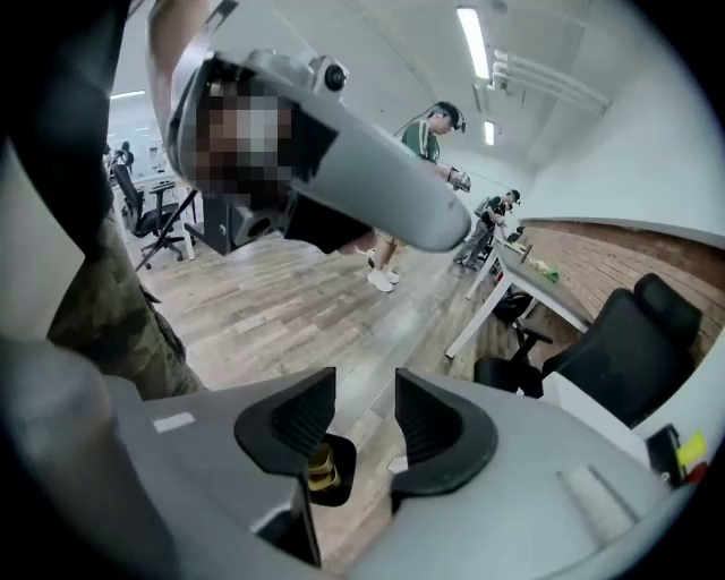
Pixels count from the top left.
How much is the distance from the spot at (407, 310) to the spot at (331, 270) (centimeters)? around 84.6 cm
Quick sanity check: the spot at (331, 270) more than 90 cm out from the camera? yes
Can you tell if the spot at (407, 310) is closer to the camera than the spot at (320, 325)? no
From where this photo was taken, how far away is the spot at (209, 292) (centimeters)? around 102.6 cm
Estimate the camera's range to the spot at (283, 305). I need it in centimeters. around 116.5 cm
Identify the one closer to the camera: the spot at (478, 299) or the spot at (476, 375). the spot at (476, 375)
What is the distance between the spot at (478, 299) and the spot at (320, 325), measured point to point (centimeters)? around 206.7 cm
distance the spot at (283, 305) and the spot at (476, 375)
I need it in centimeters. around 121.1 cm
